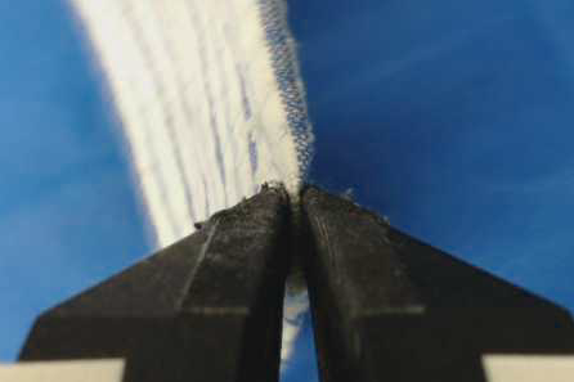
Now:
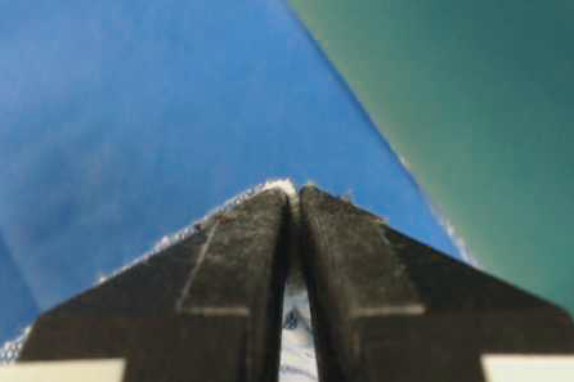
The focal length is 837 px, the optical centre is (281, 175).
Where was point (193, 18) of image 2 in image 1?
out of view
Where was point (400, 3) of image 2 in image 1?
out of view
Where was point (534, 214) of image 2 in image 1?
out of view
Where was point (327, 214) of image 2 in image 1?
on the gripper
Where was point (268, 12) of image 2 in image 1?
out of view
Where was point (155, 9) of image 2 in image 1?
out of view
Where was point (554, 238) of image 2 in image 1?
out of view
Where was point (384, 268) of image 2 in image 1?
on the gripper
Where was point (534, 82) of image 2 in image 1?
out of view
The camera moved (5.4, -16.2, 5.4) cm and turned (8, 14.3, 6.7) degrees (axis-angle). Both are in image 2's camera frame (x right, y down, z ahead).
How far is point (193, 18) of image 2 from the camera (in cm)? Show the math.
Same point in image 1: out of view, so can't triangulate
Estimated depth ≈ 41.6 cm
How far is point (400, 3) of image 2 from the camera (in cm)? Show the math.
Same point in image 1: out of view, so can't triangulate
Estimated depth ≈ 41.0 cm
